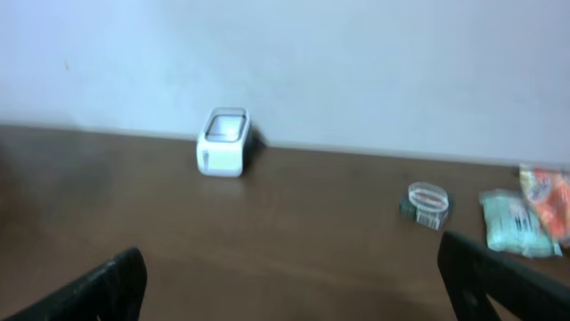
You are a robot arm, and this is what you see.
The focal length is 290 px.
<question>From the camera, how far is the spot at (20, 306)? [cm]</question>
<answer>31.9 centimetres</answer>
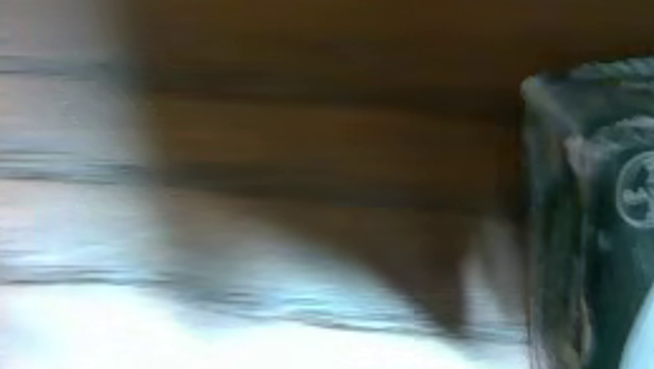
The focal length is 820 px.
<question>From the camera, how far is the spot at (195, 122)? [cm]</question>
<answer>9.5 centimetres</answer>
